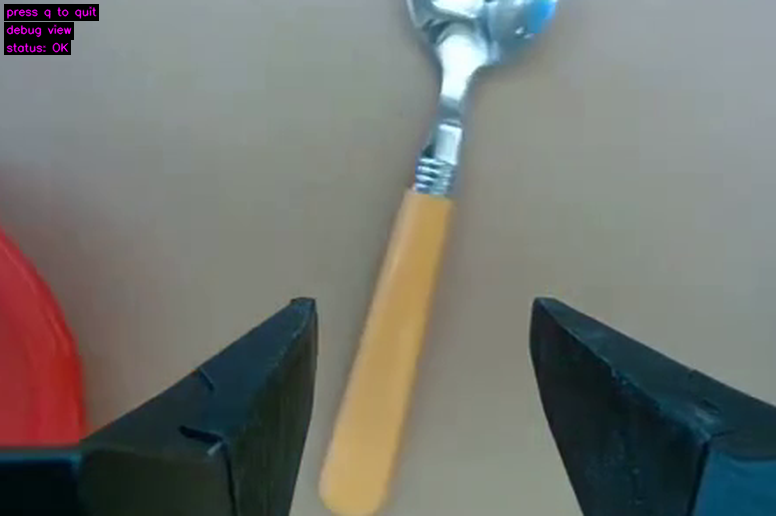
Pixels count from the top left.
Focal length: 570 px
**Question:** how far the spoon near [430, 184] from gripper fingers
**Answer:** 103 mm away.

